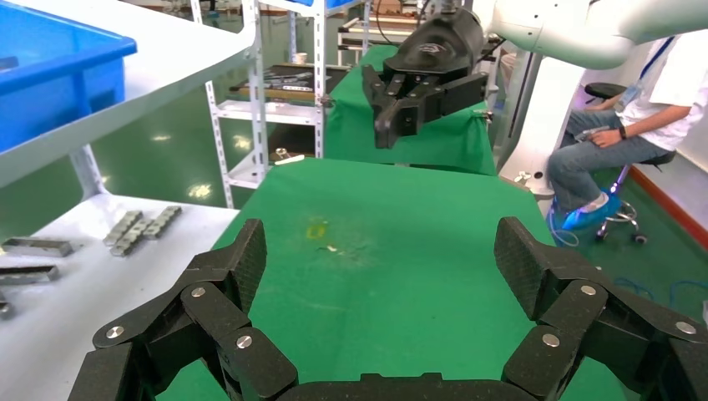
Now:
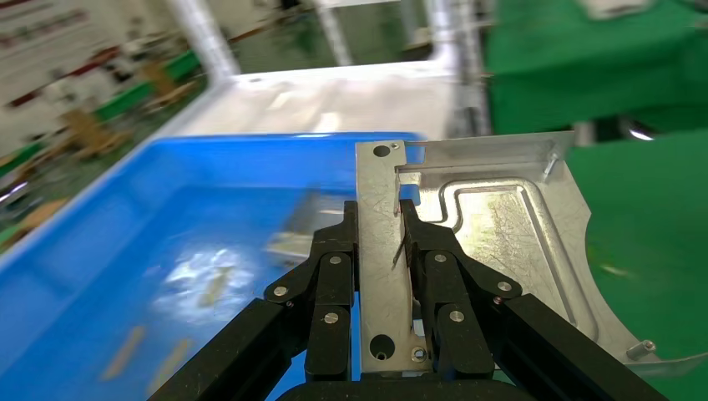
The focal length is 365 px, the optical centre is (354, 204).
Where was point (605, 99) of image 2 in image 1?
[412, 150]
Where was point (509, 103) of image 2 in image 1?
[340, 131]
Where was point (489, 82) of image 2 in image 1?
[326, 104]
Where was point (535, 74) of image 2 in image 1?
[363, 112]
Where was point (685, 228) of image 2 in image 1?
[388, 224]
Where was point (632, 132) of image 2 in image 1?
hidden
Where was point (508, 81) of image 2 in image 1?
[341, 111]
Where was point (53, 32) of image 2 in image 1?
out of view
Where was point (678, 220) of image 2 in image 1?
[387, 219]
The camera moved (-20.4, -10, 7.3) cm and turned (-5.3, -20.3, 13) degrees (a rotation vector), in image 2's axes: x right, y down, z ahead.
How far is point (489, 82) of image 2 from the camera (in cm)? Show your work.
Match in image 1: (326, 104)
Lens distortion: small
Corrected for the turn = (326, 104) rotated by (5.3, 20.3, -13) degrees = (430, 58)
Shift in x = 430 − 489 = -59 px
Pixels from centre = 430 − 354 = 76 px
Depth = (focal length × move right − pixels from centre × move ahead) / shift = (365 × (-20.4) − 76 × 7.3) / (-59) = (-7446 − 554.8) / (-59) = -8000.8 / (-59) = 135.6 cm
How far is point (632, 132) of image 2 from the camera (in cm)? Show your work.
Match in image 1: hidden, so can't triangulate
Depth by eye ≈ 128.5 cm
